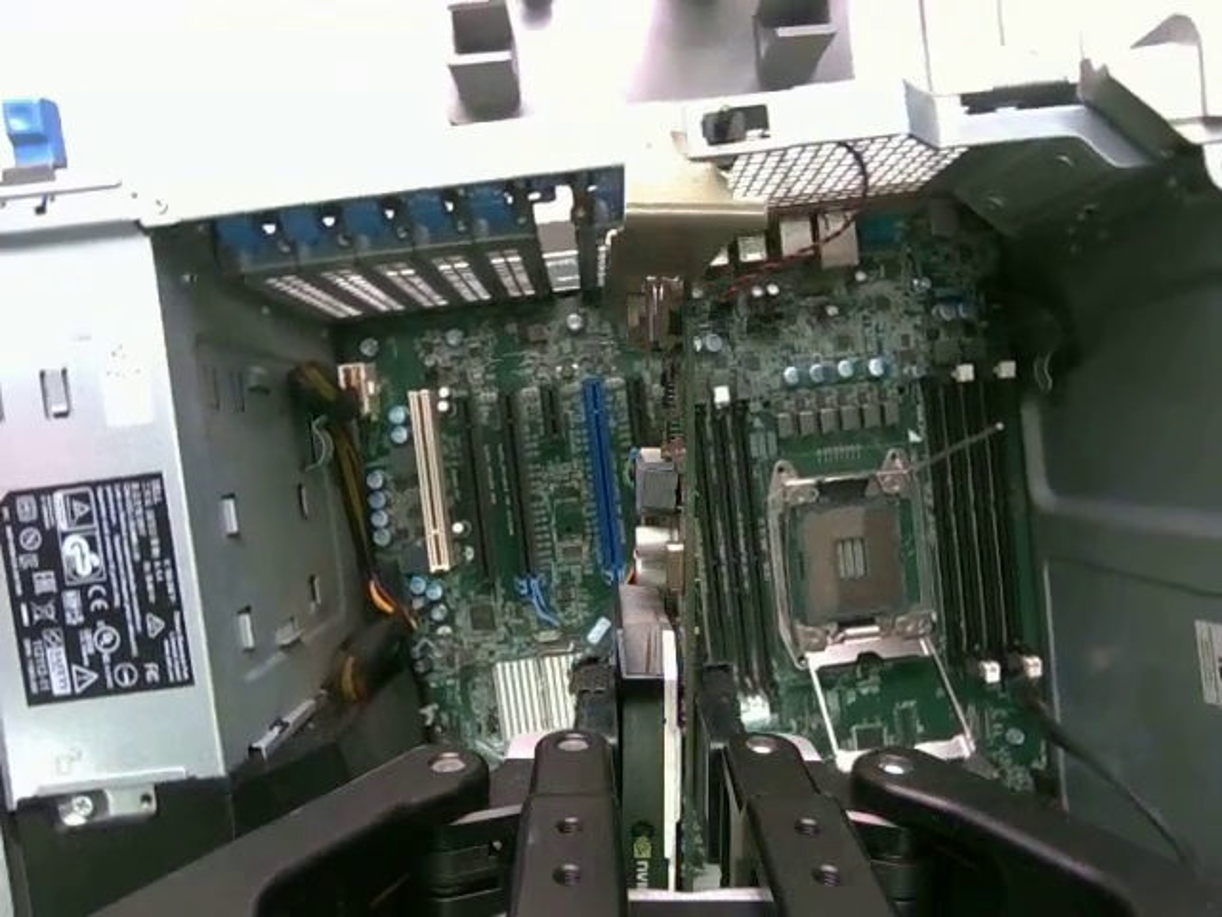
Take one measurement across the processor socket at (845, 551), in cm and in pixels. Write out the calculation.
Real size ≈ 7.9 cm
Edges: (836, 476), (857, 637)
Size in the image = √((857 - 836)² + (637 - 476)²) = 162 px
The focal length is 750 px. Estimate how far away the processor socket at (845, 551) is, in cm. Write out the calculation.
Depth = focal length · real size / size in the image = 750 · 7.9 / 162 = 36.6 cm
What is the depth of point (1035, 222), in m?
0.300
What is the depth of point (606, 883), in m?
0.073
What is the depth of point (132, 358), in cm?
22.1
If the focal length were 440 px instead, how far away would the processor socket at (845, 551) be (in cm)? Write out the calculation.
Depth = focal length · real size / size in the image = 440 · 7.9 / 162 = 21.5 cm
